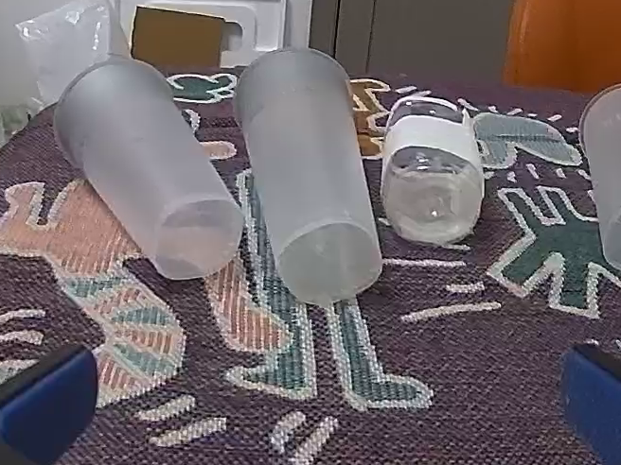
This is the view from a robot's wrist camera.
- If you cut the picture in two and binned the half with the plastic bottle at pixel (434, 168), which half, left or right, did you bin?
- right
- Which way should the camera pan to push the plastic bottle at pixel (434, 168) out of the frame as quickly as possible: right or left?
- left
